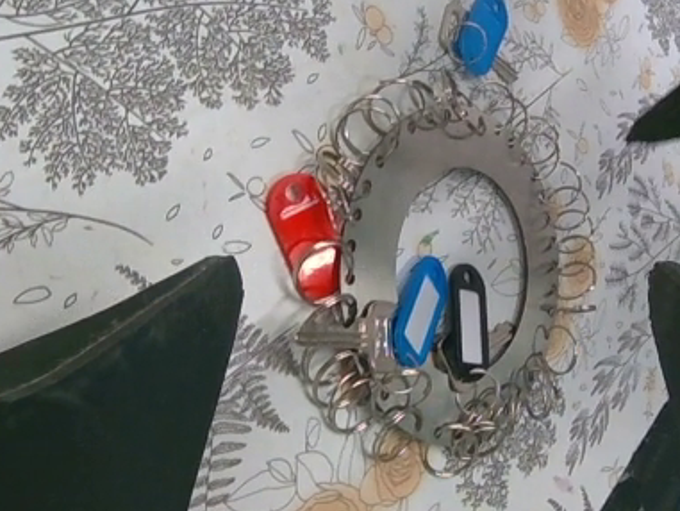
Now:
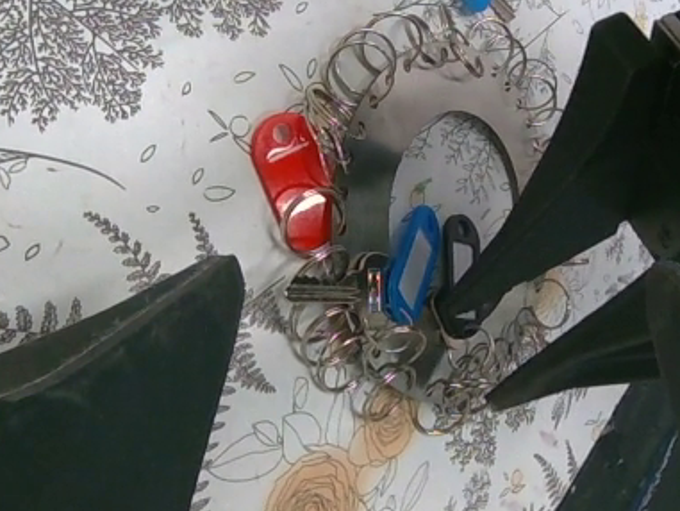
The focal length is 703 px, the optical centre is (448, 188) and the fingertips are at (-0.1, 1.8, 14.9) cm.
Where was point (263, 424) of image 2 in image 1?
[277, 461]
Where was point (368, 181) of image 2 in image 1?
[375, 234]
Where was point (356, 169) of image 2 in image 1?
[364, 223]
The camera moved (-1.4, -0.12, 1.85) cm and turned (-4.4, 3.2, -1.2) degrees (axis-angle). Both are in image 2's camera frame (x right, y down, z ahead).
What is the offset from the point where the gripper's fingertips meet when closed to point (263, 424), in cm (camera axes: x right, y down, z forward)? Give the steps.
Match in image 1: (277, 461)
Lens distortion: small
Without the rotation = (277, 461) rotated by (4.4, -3.2, 1.2) degrees = (235, 400)
Shift in x = 235 - 263 = -28 px
Pixels from centre = 235 - 448 = -213 px
Depth = (focal length * move right - pixels from centre * move ahead) / shift = (703 * (-1.4) - (-213) * 1.85) / (-28) = (-984.2 - (-394.05)) / (-28) = -590.15 / (-28) = 21.1 cm
Right of the camera = (x - centre x) * depth / focal length = (263 - 448) * 21.1 / 703 = -5.6 cm
Down from the camera = (y - centre y) * depth / focal length = (424 - 188) * 21.1 / 703 = 7.1 cm
Offset = (right, down, depth) - fingertips = (-5.6, 7.1, 21.1) - (-0.1, 1.8, 14.9) = (-5.5, 5.3, 6.2) cm
Is that point where the fingertips would close? no
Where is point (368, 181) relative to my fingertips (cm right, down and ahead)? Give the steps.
Match in image 1: (375, 234)
Lens distortion: small
Without the rotation = (375, 234) rotated by (4.4, -3.2, 1.2) degrees = (335, 178)
Shift in x = 335 - 368 = -33 px
Pixels from centre = 335 - 448 = -113 px
Depth = (focal length * move right - pixels from centre * move ahead) / shift = (703 * (-1.4) - (-113) * 1.85) / (-33) = (-984.2 - (-209.05)) / (-33) = -775.15 / (-33) = 23.5 cm
Right of the camera = (x - centre x) * depth / focal length = (368 - 448) * 23.5 / 703 = -2.7 cm
Down from the camera = (y - centre y) * depth / focal length = (181 - 188) * 23.5 / 703 = -0.2 cm
Offset = (right, down, depth) - fingertips = (-2.7, -0.2, 23.5) - (-0.1, 1.8, 14.9) = (-2.6, -2.0, 8.6) cm
Is that point where the fingertips would close? no
